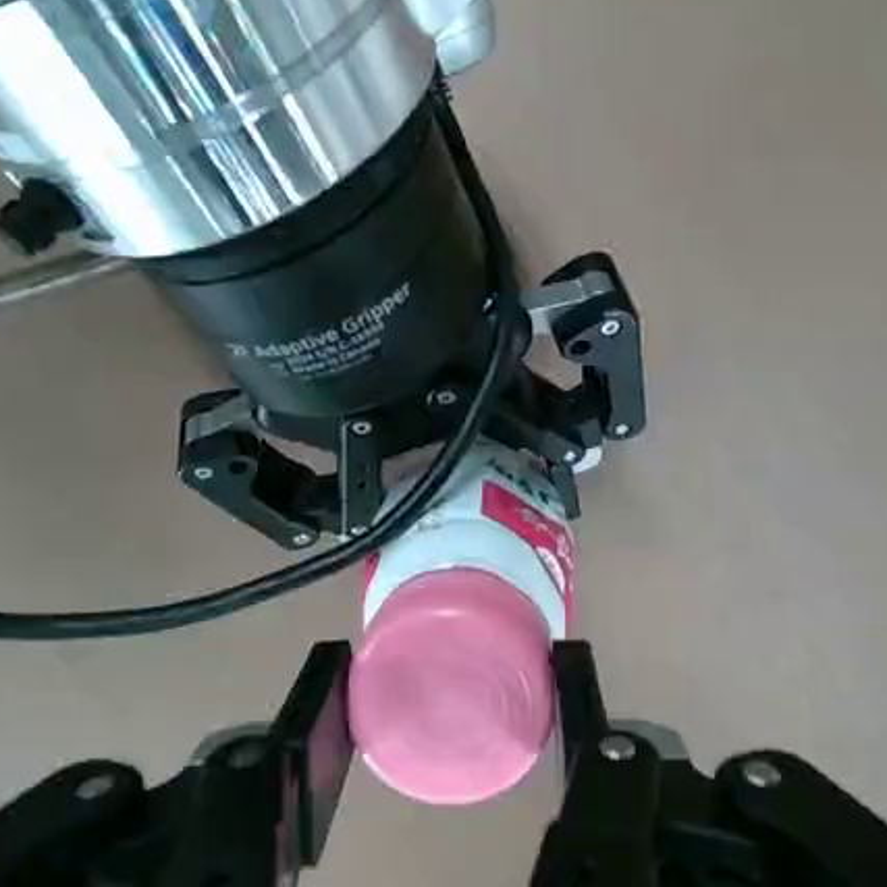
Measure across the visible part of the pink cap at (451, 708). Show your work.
Actual span ~ 4.1 cm
Opposite edges: (451, 570), (451, 802)
Span in the image = 802 - 570 = 232 px
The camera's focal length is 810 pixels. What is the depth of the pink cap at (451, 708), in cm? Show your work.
Distance = focal length * actual span / span in the image = 810 * 4.1 / 232 = 14.3 cm
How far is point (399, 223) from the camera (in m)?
0.165
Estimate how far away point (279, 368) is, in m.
0.178
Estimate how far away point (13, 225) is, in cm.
13.2
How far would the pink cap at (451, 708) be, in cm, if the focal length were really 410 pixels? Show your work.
Distance = focal length * actual span / span in the image = 410 * 4.1 / 232 = 7.2 cm
